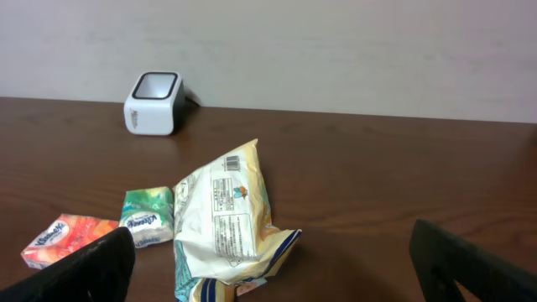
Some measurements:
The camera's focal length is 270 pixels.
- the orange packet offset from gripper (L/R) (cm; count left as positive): 19.2
